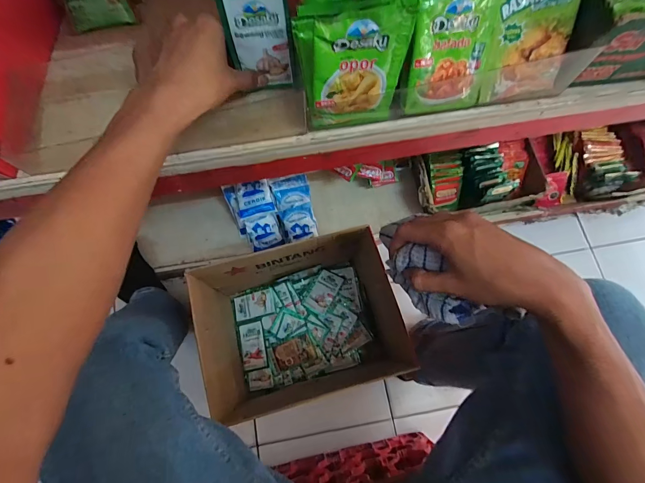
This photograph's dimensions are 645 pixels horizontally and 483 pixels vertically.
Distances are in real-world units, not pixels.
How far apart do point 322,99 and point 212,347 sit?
42.0cm

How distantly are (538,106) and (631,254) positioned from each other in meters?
1.011

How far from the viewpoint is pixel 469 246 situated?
28.7cm

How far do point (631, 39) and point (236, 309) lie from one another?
78.0cm

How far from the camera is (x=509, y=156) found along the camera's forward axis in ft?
2.519

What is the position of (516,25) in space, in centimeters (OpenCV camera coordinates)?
(20.4, -22.7, 34.8)

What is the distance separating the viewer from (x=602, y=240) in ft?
3.530

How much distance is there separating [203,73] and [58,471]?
0.359 metres

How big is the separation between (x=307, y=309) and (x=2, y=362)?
2.013ft

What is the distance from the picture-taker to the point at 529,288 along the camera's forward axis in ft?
0.863

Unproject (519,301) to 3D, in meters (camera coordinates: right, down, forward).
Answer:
(0.159, 0.049, 0.267)

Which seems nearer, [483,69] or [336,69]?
[336,69]

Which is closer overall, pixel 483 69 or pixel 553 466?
pixel 553 466

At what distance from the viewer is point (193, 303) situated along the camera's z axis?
1.749ft

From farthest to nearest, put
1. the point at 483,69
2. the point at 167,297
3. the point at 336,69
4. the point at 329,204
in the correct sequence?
the point at 329,204
the point at 167,297
the point at 483,69
the point at 336,69

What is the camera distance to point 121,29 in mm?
416

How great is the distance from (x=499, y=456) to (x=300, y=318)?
0.477 meters

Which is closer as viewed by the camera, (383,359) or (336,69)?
(336,69)

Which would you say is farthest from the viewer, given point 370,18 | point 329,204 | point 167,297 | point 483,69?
point 329,204

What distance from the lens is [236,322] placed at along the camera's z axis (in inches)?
30.70

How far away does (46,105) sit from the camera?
15.20 inches

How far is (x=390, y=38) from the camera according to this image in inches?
11.55

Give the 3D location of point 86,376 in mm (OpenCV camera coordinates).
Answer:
(-215, 123, 302)
